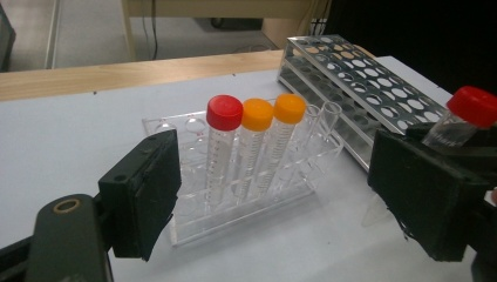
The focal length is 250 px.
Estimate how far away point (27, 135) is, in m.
0.262
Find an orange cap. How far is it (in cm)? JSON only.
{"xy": [258, 108], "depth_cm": 15.7}
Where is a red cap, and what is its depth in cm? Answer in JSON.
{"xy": [471, 103], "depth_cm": 11.9}
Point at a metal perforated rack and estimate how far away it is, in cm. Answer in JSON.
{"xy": [328, 72], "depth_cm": 31.3}
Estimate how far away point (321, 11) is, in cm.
175.7
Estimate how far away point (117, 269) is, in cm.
18.9
